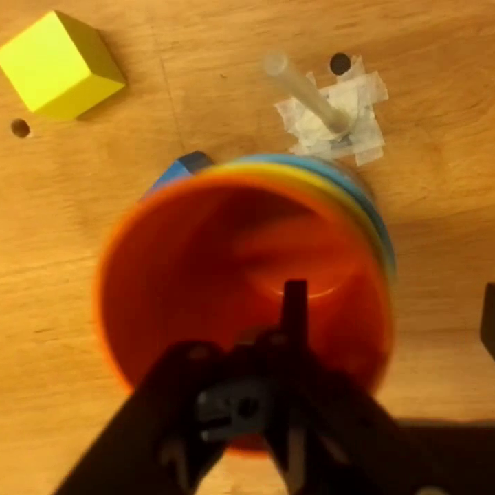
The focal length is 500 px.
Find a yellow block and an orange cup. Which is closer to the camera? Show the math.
Yellow block: pixel (57, 64), depth ≈ 20.8 cm
Orange cup: pixel (213, 301), depth ≈ 16.4 cm
Depths: 16.4 < 20.8
Closer: orange cup
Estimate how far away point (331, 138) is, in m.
0.232
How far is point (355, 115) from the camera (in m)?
0.227
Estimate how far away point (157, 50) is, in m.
0.230
